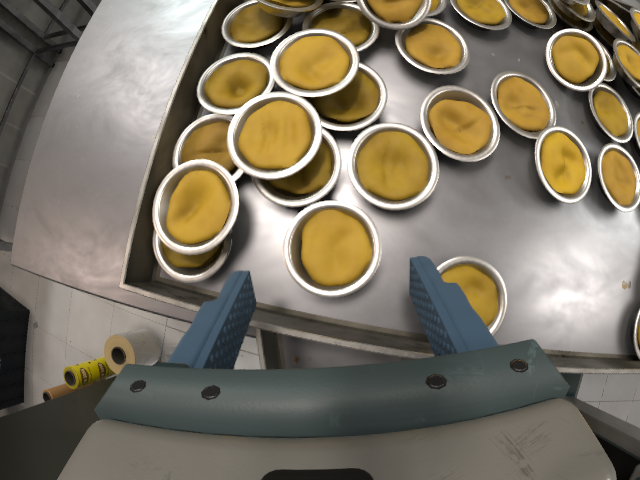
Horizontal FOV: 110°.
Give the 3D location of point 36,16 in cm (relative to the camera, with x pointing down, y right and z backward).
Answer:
(-140.6, -178.4, -119.3)

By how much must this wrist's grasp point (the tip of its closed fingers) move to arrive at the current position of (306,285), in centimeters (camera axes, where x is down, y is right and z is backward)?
(0.9, -1.4, -5.0)

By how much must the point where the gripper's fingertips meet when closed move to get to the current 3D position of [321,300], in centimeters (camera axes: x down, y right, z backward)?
(2.1, -0.4, -6.3)

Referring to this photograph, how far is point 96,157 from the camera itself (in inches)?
15.24

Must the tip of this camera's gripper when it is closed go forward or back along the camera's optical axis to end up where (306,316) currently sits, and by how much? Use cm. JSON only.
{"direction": "forward", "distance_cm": 6.3}

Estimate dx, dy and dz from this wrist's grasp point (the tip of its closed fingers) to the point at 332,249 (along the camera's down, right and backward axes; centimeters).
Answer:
(-1.4, 0.3, -5.5)

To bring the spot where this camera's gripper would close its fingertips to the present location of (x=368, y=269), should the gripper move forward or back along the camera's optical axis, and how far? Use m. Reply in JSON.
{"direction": "forward", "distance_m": 0.050}

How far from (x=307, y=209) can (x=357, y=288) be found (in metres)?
0.061

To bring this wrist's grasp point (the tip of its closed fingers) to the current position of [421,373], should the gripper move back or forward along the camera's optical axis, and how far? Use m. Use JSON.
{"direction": "back", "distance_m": 0.095}

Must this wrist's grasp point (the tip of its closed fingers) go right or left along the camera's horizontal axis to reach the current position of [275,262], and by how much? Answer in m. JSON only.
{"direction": "left", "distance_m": 0.036}

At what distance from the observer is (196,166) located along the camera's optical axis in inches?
8.23

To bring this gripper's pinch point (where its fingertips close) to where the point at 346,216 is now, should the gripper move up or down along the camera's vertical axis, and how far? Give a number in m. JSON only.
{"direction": "up", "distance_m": 0.036}

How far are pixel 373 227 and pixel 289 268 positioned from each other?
6.1 cm

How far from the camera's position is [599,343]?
0.204 metres

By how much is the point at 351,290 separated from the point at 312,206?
61mm

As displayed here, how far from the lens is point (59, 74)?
1454mm

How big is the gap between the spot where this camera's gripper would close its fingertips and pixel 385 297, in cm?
7.5

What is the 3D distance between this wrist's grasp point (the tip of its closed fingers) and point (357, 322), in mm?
73

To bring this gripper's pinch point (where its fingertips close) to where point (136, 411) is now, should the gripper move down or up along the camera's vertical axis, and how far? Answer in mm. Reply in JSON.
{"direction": "down", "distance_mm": 19}

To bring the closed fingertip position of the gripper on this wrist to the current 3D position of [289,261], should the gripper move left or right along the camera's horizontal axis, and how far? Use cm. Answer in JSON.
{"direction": "left", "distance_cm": 2.5}
